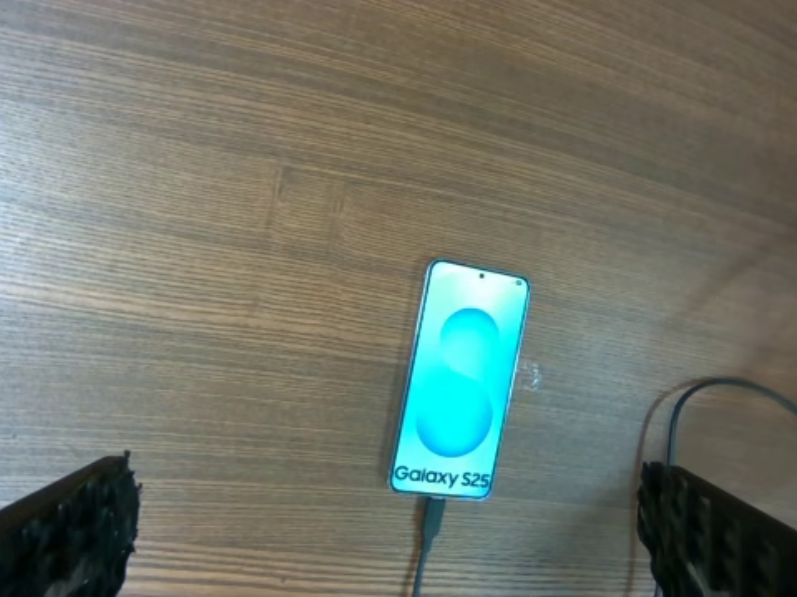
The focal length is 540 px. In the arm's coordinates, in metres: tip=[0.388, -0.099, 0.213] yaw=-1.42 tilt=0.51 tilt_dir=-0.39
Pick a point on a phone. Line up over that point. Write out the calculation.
Phone: pixel (475, 299)
Where the gripper would land: (286, 348)
Error right in the image ≈ 0.117 m
Error up in the image ≈ 0.030 m
Image right, in the arm's axes = (cos(yaw), sin(yaw)) = (cos(-1.42), sin(-1.42)) = (0.150, -0.989)
Image up, in the arm's axes = (-sin(yaw), cos(yaw)) = (0.989, 0.150)
Move = error right × image right + error up × image up = 0.117 × (0.150, -0.989) + 0.030 × (0.989, 0.150) = (0.047, -0.111) m
Goal = tip + move = (0.388, -0.099) + (0.047, -0.111) = (0.435, -0.210) m
Distance to move = √(0.047² + (-0.111)²) = 0.121 m
Lined up before moving (within 0.02 m)? 0.121 ≥ 0.02, so no
